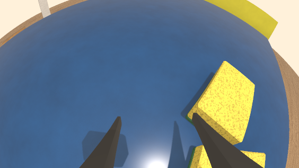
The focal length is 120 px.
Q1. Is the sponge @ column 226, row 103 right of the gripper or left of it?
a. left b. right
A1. b

